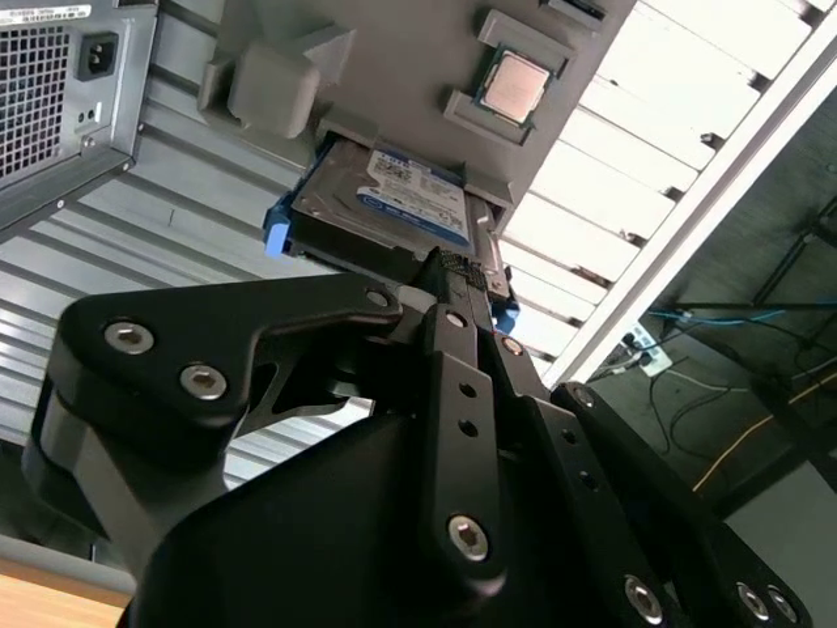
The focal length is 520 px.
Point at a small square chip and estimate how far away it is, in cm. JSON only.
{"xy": [515, 84], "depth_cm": 30.7}
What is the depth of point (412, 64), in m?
0.315
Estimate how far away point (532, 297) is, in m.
0.409
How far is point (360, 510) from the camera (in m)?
0.068
